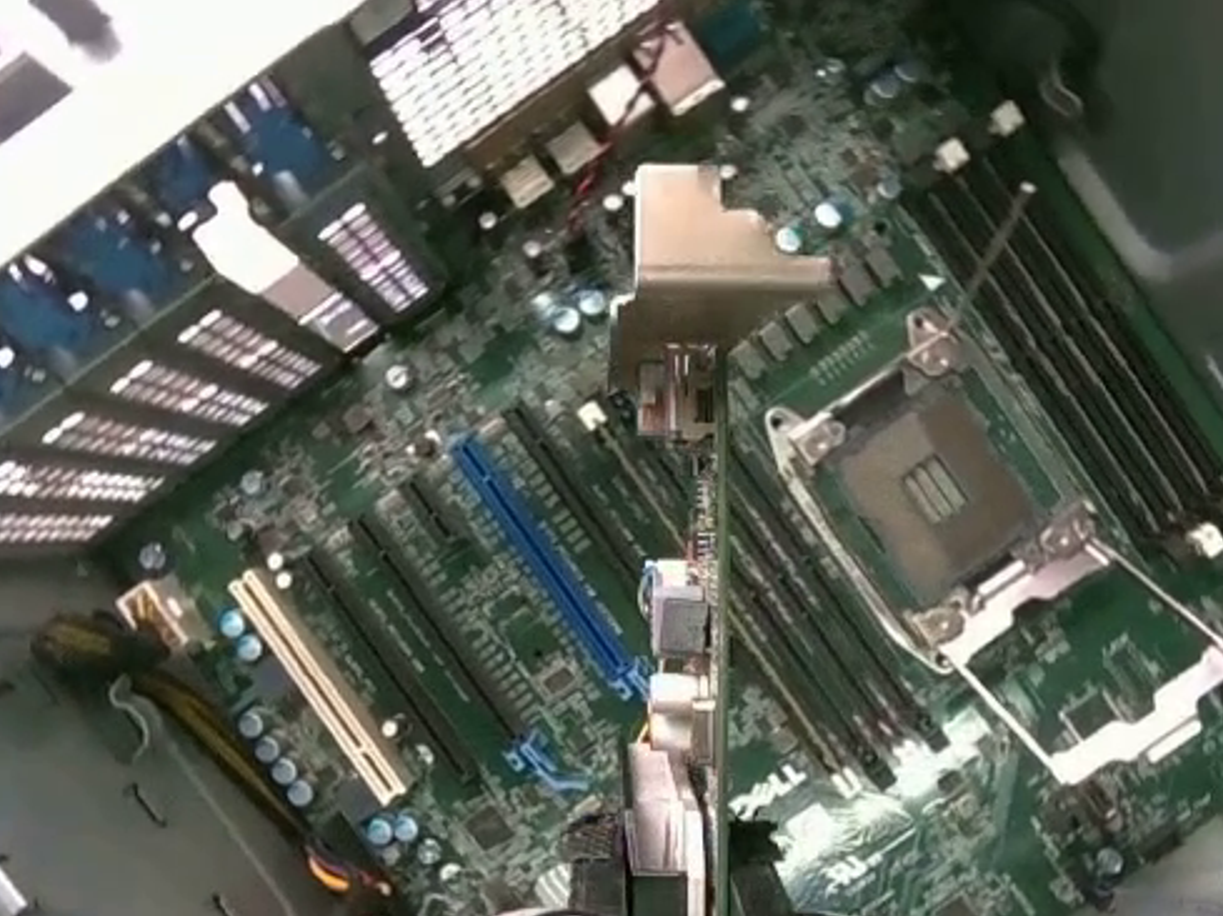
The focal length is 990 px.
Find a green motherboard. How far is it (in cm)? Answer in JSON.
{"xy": [443, 456], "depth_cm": 32.0}
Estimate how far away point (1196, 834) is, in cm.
32.4
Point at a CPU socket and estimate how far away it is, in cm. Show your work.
Location: (949, 484)
Edges: (858, 390), (1011, 616)
Size in pixels = √((1011 − 858)² + (616 − 390)²) = 273 px
Physical size ≈ 8.6 cm
Distance from the camera = focal length × physical size ÷ size in pixels = 990 × 8.6 ÷ 273 = 31.2 cm
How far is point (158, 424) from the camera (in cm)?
26.5
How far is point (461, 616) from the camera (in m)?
0.322
